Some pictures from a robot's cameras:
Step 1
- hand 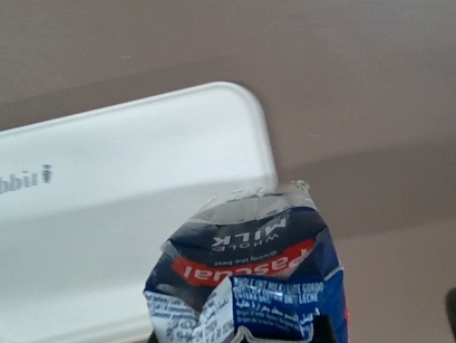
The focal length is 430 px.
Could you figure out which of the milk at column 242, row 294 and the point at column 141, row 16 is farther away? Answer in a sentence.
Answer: The point at column 141, row 16 is the more distant one.
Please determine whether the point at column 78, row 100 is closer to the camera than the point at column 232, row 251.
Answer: no
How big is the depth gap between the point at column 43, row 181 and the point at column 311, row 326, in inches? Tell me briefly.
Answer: Close to 10.3 inches.
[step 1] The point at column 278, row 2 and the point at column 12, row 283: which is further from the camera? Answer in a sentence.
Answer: My answer is the point at column 12, row 283.
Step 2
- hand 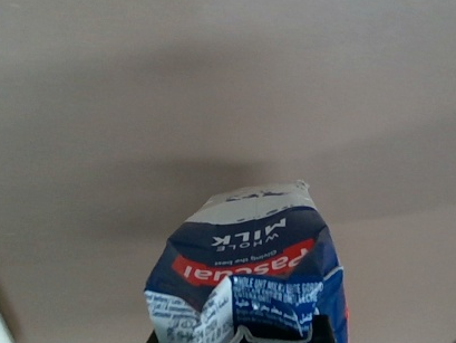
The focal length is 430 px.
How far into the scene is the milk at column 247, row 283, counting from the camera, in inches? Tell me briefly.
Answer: 5.0 inches from the camera.
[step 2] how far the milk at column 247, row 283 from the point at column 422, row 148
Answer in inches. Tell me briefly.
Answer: 13.0 inches
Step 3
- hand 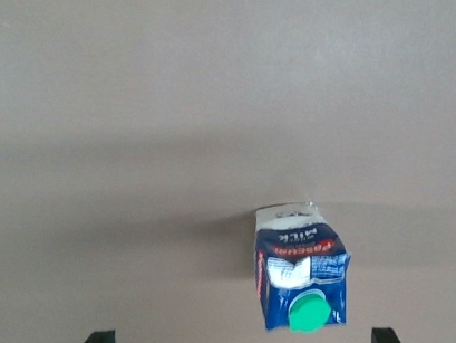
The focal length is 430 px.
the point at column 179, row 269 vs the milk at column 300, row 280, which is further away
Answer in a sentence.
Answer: It's the point at column 179, row 269.
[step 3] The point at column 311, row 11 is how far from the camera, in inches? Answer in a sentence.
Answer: The camera is 18.8 inches from the point at column 311, row 11.
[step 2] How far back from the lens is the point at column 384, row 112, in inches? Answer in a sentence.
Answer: It's roughly 15.3 inches from the lens.
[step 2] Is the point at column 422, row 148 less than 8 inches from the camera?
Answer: no
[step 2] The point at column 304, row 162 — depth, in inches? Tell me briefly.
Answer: Depth: 16.2 inches.
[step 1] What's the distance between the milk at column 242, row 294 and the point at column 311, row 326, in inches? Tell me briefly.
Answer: Somewhere around 0.9 inches.
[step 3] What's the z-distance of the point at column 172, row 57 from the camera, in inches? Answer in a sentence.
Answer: Its depth is about 19.6 inches.
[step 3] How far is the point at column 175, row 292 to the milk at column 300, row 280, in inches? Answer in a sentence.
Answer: It comes to 10.5 inches.
